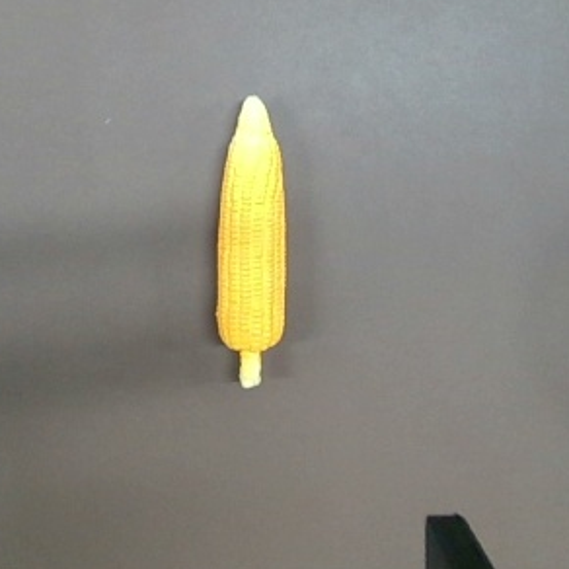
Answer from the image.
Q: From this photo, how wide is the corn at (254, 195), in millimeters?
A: 46 mm
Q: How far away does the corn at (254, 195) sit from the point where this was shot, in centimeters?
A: 51.2 cm
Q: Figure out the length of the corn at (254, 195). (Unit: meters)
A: 0.205 m
